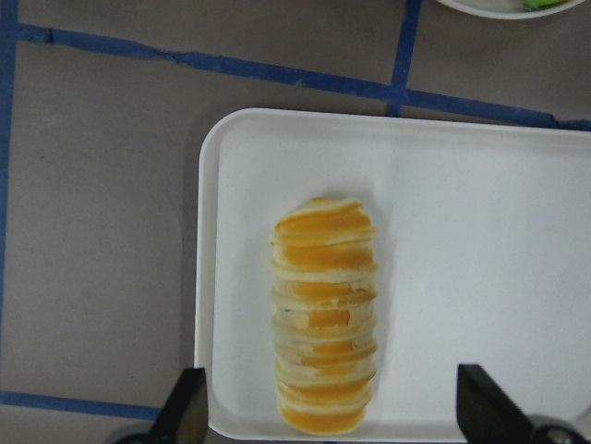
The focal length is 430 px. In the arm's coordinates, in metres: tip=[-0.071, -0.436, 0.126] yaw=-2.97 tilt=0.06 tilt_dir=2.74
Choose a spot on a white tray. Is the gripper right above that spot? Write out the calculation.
White tray: at (478, 208)
Where the gripper would land: (310, 303)
Offset right in the picture ≈ 0.117 m
Offset up in the picture ≈ 0.050 m
Picture right, in the arm's axes = (cos(yaw), sin(yaw)) = (cos(-2.97), sin(-2.97)) = (-0.985, -0.171)
Picture up, in the arm's axes = (-sin(yaw), cos(yaw)) = (0.171, -0.985)
Move = offset right * picture right + offset up * picture up = 0.117 * (-0.985, -0.171) + 0.050 * (0.171, -0.985) = (-0.107, -0.069) m
New position = tip + move = (-0.071, -0.436) + (-0.107, -0.069) = (-0.178, -0.505) m
Length of the move = sqrt((-0.107)^2 + (-0.069)^2) = 0.127 m
Lined up (within 0.02 m)? 0.127 >= 0.02, so no
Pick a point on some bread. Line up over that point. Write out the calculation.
Bread: at (325, 265)
Where the gripper would land: (310, 303)
Offset right in the picture ≈ 0.009 m
Offset up in the picture ≈ 0.022 m
Picture right, in the arm's axes = (cos(yaw), sin(yaw)) = (cos(-2.97), sin(-2.97)) = (-0.985, -0.171)
Picture up, in the arm's axes = (-sin(yaw), cos(yaw)) = (0.171, -0.985)
Move = offset right * picture right + offset up * picture up = 0.009 * (-0.985, -0.171) + 0.022 * (0.171, -0.985) = (-0.005, -0.023) m
New position = tip + move = (-0.071, -0.436) + (-0.005, -0.023) = (-0.076, -0.459) m
Length of the move = sqrt((-0.005)^2 + (-0.023)^2) = 0.024 m
Lined up to begin with (within 0.02 m)? 0.024 >= 0.02, so no
